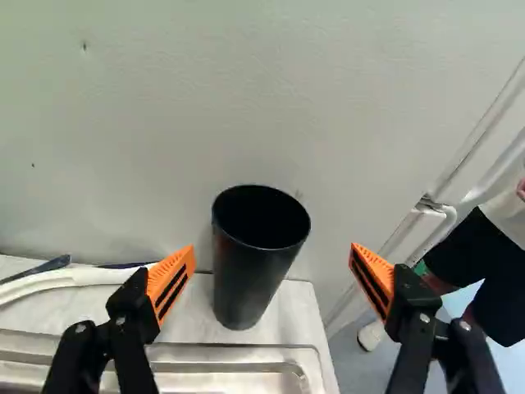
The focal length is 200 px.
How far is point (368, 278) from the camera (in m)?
0.146
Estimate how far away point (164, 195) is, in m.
0.220
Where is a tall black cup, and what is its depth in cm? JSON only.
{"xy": [261, 225], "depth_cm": 23.2}
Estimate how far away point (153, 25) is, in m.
0.138
